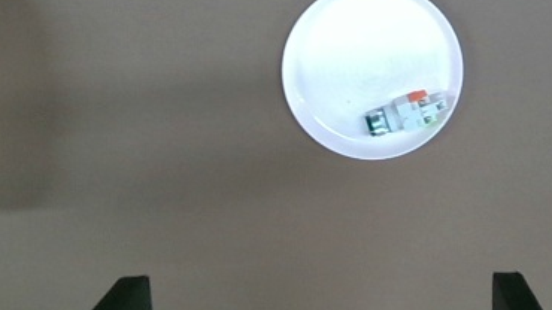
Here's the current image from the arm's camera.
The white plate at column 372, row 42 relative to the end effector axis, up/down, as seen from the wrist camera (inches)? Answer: 1.7 in up
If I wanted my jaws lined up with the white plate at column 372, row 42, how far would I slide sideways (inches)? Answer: 1.1 in to the right
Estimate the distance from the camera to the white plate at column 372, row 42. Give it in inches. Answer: ~23.6 in
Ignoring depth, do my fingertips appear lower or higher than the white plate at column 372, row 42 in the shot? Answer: lower
